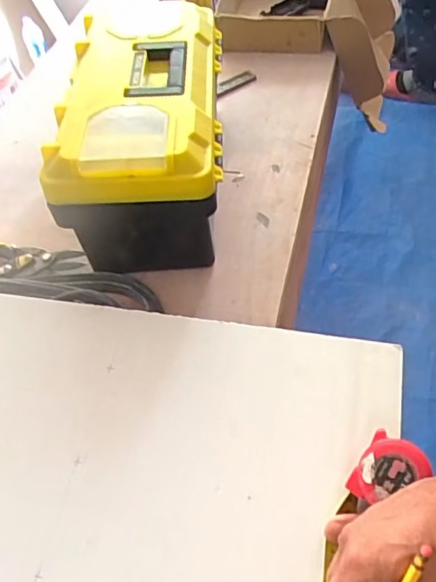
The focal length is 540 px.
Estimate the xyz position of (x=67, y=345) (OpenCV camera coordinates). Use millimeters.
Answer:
(-165, 60, 597)

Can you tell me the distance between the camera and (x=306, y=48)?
3.263 ft

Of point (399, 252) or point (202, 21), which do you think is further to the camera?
point (399, 252)

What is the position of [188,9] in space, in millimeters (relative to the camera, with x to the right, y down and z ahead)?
(-43, -409, 777)

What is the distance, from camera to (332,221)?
1639 mm

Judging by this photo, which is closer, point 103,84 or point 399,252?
point 103,84

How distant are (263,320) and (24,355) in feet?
0.921

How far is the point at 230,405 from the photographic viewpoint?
21.35 inches

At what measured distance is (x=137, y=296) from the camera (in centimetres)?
68.8

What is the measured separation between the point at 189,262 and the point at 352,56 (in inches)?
23.05

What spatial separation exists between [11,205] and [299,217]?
0.436 metres

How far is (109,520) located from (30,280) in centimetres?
33.8

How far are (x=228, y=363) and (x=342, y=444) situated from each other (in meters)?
0.139

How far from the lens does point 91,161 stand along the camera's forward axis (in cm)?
58.1

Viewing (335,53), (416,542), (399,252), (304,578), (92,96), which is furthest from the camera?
(399,252)

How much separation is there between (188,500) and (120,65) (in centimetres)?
53.5

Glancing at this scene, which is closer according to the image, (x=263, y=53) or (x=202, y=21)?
(x=202, y=21)

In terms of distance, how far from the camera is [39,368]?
586mm

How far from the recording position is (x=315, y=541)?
463mm

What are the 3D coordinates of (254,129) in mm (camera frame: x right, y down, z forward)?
(62, -273, 903)

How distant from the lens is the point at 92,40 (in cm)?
75.2

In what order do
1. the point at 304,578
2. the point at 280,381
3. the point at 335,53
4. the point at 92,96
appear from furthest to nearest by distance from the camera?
the point at 335,53
the point at 92,96
the point at 280,381
the point at 304,578

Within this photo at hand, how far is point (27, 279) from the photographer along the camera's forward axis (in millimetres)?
710
